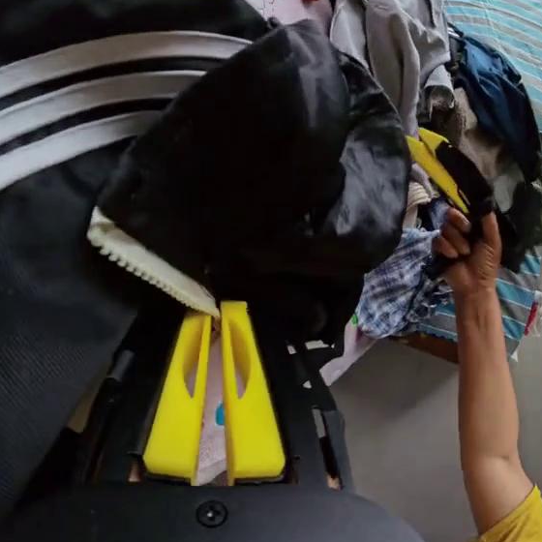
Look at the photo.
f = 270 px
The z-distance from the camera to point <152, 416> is 6.3 cm.
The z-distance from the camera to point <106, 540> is 2.8 cm.
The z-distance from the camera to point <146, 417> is 6.1 cm.
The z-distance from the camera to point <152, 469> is 5.0 cm.
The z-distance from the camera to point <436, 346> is 108.8 cm.
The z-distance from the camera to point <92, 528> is 2.9 cm.
